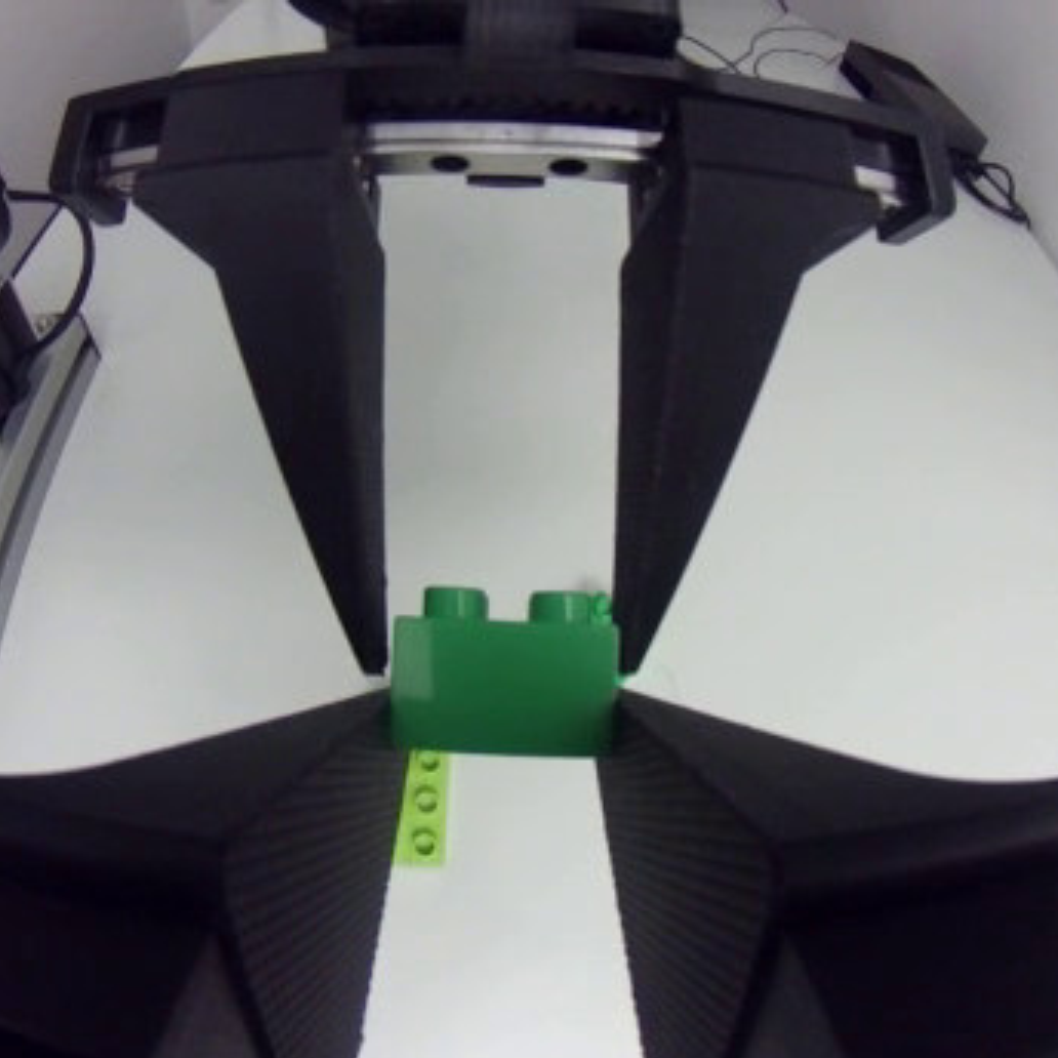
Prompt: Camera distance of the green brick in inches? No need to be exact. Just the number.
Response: 4

